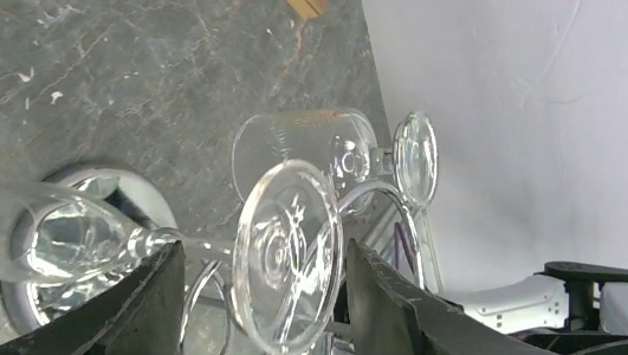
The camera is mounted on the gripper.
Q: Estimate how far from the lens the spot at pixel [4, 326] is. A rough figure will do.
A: 32 cm
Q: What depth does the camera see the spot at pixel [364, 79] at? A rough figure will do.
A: 75 cm
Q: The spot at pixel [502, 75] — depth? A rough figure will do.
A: 76 cm
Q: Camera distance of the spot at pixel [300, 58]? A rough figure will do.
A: 61 cm
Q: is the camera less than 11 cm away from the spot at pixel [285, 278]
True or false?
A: false
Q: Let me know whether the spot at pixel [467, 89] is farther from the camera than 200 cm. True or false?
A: false
